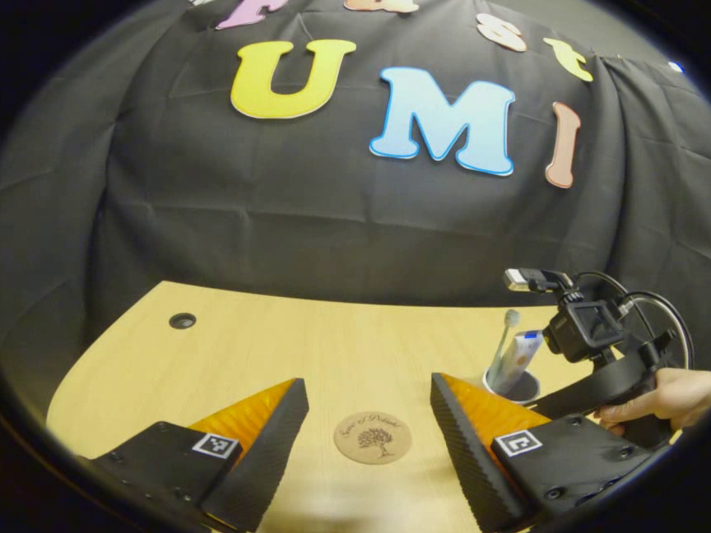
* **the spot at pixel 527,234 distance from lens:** 70.3 centimetres.
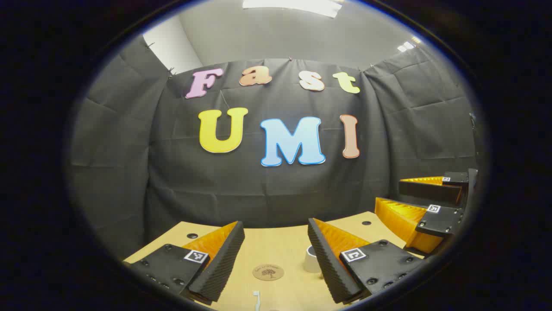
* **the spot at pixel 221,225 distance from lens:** 78.1 centimetres.
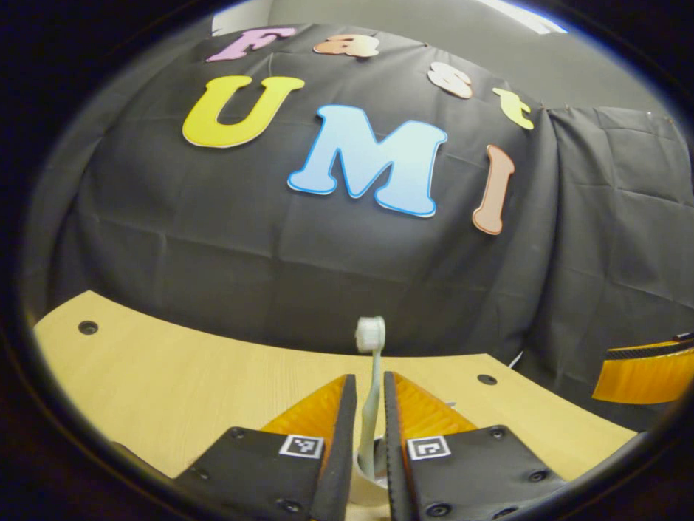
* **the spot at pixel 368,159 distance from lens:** 62.4 centimetres.
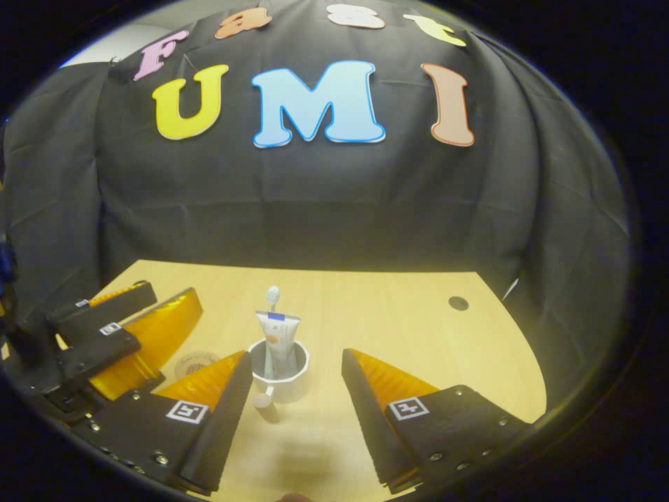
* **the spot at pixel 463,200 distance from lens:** 55.5 centimetres.
